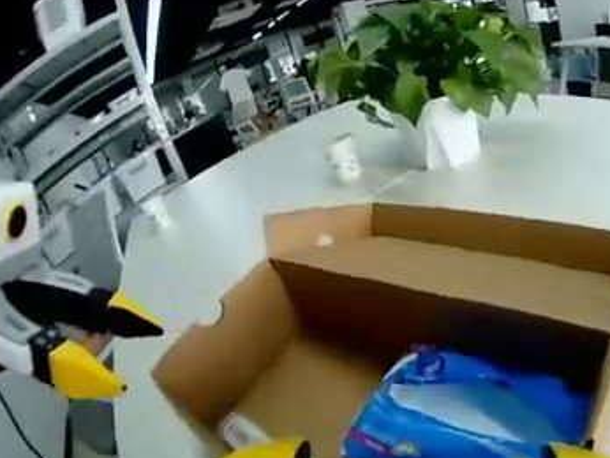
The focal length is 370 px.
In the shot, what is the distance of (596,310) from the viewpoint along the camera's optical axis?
15.6 centimetres

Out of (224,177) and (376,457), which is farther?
(224,177)

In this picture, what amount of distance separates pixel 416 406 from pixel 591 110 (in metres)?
0.844

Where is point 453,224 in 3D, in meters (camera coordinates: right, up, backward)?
(0.149, 0.006, -0.354)

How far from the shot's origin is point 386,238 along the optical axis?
41.7 centimetres

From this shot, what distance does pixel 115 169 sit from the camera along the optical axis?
201.0 centimetres

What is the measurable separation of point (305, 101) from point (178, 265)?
4.750 meters

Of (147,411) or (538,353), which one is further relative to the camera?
(147,411)

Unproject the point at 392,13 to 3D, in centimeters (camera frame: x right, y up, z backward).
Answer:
(9.3, 29.3, -43.2)

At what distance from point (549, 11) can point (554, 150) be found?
18.189 feet

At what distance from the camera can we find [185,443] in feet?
0.997

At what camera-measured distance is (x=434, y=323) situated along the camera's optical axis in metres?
0.224

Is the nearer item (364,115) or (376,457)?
(376,457)

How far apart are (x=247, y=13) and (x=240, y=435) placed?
6.215 meters

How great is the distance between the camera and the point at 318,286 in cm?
30.8

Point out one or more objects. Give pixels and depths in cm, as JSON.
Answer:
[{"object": "cardboard shoe box", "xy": [298, 282], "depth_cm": 32.8}]

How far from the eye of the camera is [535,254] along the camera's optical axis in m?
0.290

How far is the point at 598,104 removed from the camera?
664 millimetres
